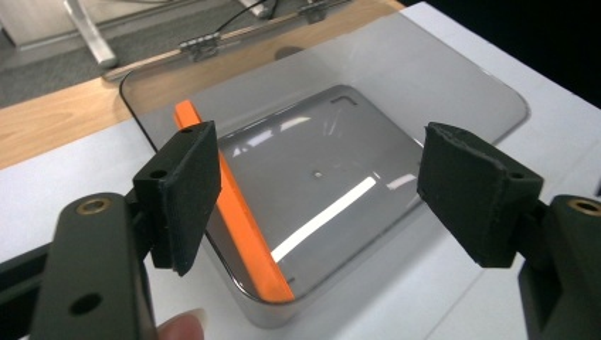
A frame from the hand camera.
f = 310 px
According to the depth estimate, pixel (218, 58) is 22.7 cm from the camera.
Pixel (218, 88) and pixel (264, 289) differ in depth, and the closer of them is pixel (264, 289).
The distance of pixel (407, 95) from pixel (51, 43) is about 152.1 cm.
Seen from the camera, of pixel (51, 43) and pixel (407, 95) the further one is pixel (51, 43).
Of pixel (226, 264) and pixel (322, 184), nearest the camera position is pixel (226, 264).
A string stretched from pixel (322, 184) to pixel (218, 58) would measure 13.2 cm.
